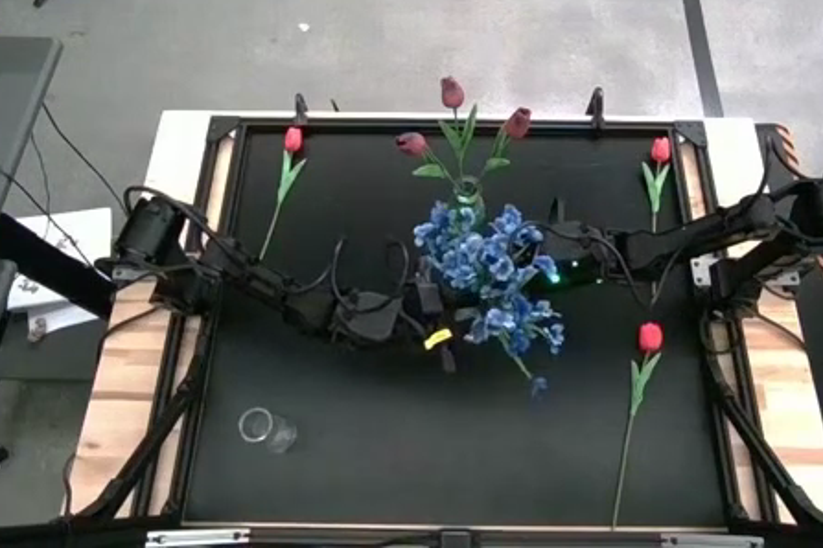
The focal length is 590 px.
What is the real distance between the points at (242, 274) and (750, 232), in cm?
61.3
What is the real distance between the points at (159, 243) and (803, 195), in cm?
77.4
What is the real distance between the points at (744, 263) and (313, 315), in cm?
62.8
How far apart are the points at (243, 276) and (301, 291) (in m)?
0.093
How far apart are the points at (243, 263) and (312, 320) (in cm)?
13.3
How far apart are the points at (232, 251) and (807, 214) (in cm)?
69.3
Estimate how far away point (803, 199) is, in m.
0.716
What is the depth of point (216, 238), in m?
0.699
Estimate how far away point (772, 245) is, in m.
0.795
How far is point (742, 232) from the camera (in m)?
0.707
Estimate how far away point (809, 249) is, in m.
0.688
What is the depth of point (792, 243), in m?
0.695
